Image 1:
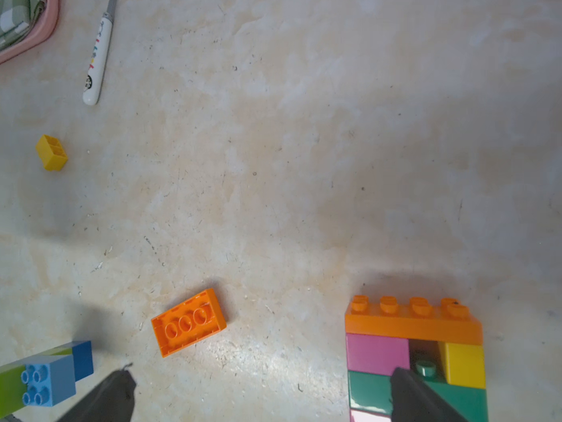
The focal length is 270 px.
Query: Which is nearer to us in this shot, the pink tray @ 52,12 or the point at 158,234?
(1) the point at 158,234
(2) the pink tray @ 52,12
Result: 1
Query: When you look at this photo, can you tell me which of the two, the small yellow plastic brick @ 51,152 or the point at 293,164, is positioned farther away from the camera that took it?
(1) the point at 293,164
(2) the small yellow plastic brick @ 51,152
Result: 2
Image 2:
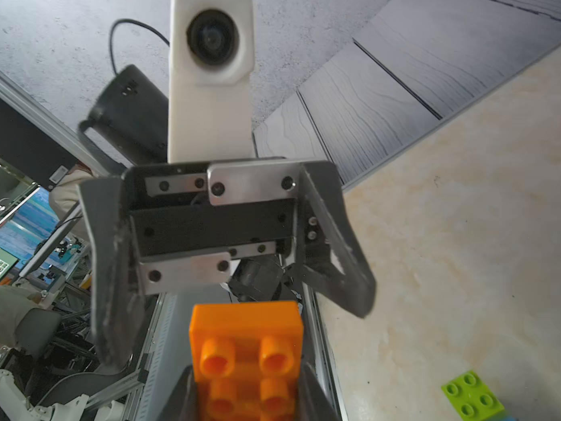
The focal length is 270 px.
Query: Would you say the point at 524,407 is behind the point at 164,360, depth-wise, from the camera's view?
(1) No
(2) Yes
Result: 1
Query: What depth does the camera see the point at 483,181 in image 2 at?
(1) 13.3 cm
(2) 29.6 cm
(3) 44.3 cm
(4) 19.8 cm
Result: 3
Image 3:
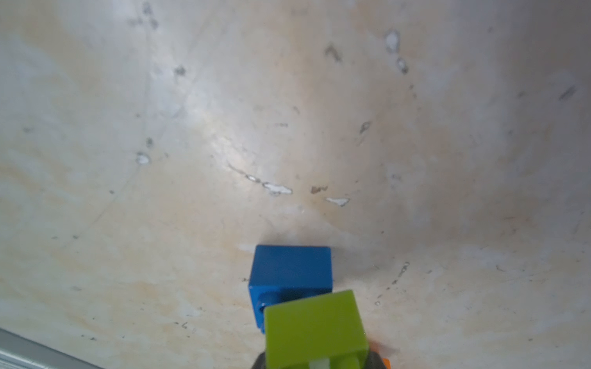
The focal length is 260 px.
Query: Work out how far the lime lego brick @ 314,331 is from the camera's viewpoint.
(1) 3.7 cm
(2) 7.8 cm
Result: 2
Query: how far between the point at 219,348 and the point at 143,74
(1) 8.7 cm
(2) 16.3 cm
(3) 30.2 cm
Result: 2
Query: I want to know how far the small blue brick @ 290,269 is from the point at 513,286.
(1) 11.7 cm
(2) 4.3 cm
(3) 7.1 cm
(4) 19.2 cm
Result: 1
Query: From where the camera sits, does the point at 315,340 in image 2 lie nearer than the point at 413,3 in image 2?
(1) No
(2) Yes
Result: 2
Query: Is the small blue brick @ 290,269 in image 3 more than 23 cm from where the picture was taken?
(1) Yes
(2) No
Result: 2
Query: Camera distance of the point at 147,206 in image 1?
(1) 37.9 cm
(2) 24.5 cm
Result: 2
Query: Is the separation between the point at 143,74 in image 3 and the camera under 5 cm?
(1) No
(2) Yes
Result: 1
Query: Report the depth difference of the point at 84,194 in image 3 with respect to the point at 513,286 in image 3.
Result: -2.1 cm
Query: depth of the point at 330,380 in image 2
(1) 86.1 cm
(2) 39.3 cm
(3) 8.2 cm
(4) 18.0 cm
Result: 2
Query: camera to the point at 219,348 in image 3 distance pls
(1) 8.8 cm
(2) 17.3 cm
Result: 2
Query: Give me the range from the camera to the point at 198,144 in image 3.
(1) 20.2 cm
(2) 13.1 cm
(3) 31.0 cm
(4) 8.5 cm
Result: 4
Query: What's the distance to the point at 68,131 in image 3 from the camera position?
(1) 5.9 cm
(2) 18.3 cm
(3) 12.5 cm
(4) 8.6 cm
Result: 4
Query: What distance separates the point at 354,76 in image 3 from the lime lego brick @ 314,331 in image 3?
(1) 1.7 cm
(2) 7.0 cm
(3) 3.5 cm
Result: 2
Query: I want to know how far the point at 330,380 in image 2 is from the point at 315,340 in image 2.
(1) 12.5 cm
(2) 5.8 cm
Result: 2
